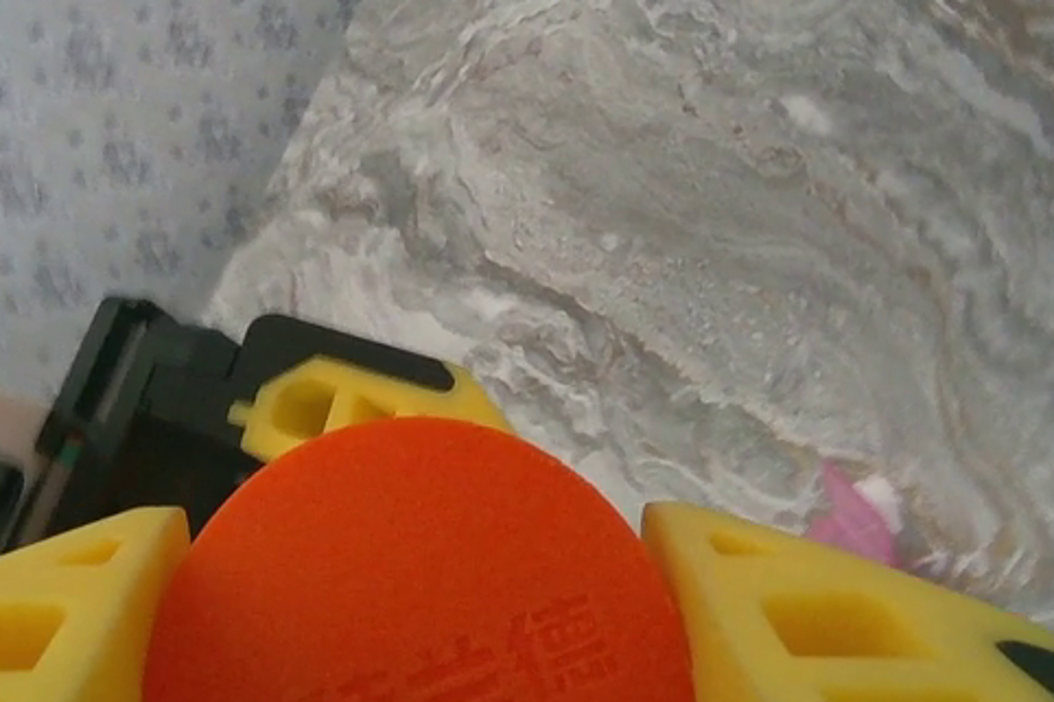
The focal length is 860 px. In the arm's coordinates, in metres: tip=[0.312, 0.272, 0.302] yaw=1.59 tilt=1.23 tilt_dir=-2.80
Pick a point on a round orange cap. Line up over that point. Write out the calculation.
Round orange cap: at (434, 600)
Going straight down, the gripper lands at: (412, 551)
Gap right in the picture ~ 0.010 m
Gap up in the picture ~ -0.009 m
Picture right, in the arm's axes = (cos(yaw), sin(yaw)) = (cos(1.59), sin(1.59)) = (-0.019, 1.000)
Picture up, in the arm's axes = (-sin(yaw), cos(yaw)) = (-1.000, -0.019)
Move = gap right * picture right + gap up * picture up = 0.010 * (-0.019, 1.000) + (-0.009) * (-1.000, -0.019) = (0.009, 0.010) m
Goal = tip + move = (0.312, 0.272) + (0.009, 0.010) = (0.321, 0.282) m
Distance to move = sqrt(0.009**2 + 0.010**2) = 0.013 m
Lined up already (within 0.02 m)? 0.013 < 0.02, so yes
